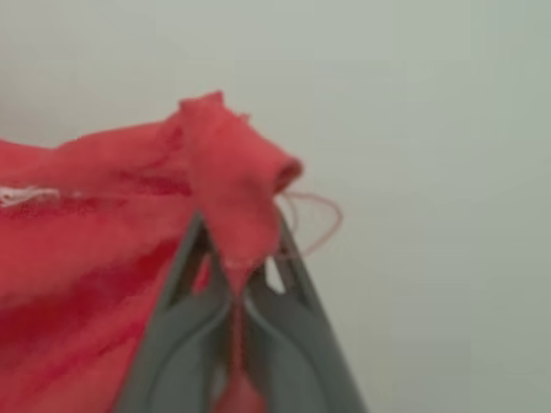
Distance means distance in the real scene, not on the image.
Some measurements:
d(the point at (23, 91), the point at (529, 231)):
22.7 centimetres.
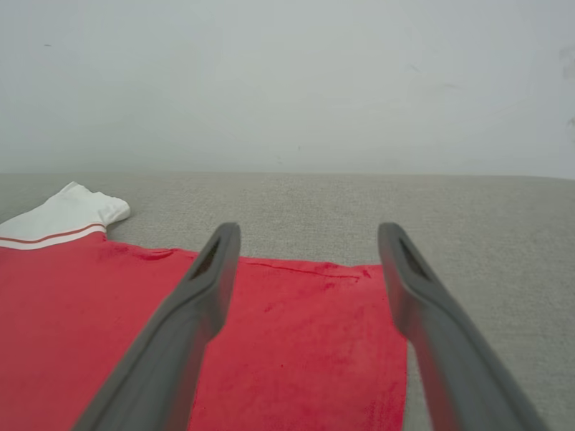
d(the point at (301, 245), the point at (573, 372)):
21.5 centimetres.
